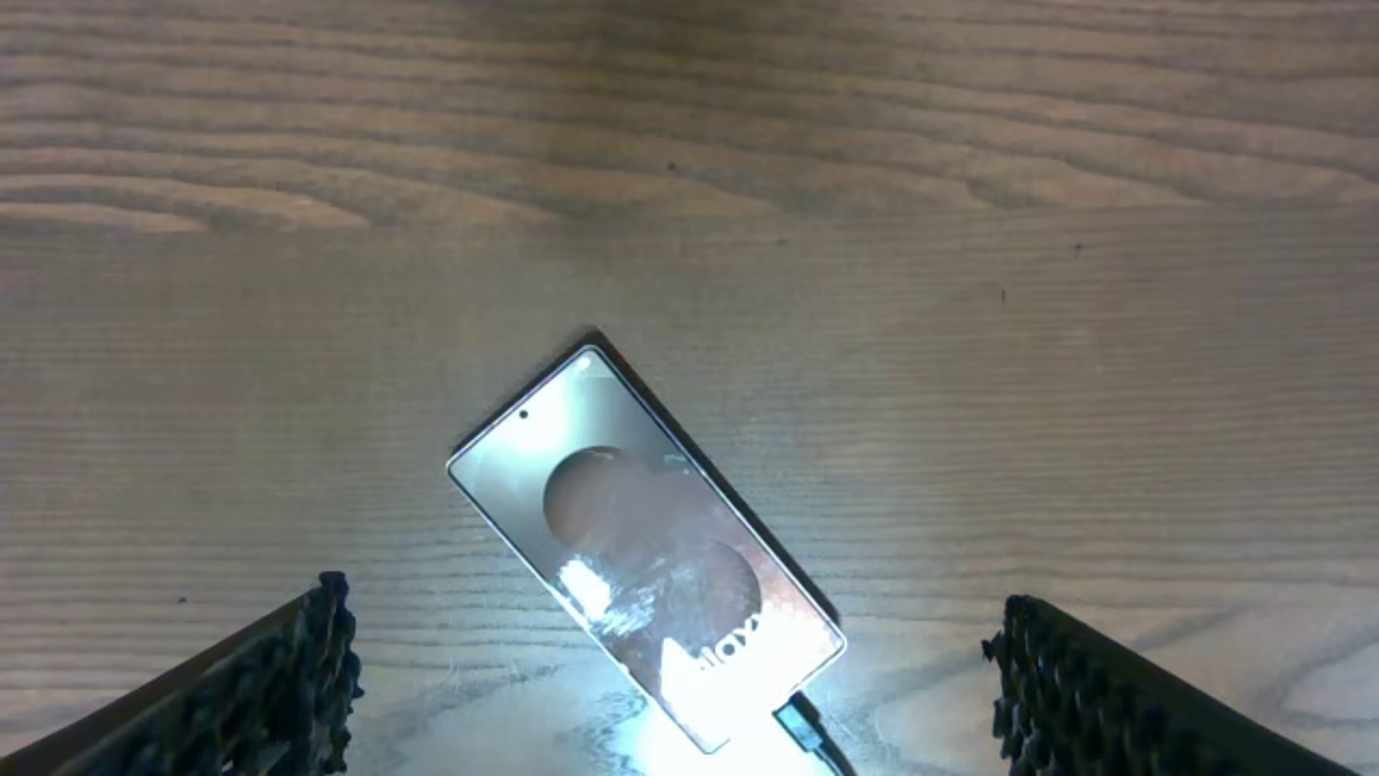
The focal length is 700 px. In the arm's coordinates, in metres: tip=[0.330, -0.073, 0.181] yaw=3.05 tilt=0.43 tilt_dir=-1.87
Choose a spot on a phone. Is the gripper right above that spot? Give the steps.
Phone: at (610, 505)
Going straight down, the gripper lands at: (648, 457)
Offset right in the picture ≈ -0.014 m
Offset up in the picture ≈ -0.019 m
Picture right, in the arm's axes = (cos(yaw), sin(yaw)) = (cos(3.05), sin(3.05)) = (-0.996, 0.091)
Picture up, in the arm's axes = (-sin(yaw), cos(yaw)) = (-0.091, -0.996)
Move = offset right * picture right + offset up * picture up = -0.014 * (-0.996, 0.091) + (-0.019) * (-0.091, -0.996) = (0.016, 0.018) m
Target = tip + move = (0.330, -0.073) + (0.016, 0.018) = (0.346, -0.055) m
Length of the move = sqrt(0.016^2 + 0.018^2) = 0.024 m
Lined up (within 0.02 m)? 0.024 >= 0.02, so no
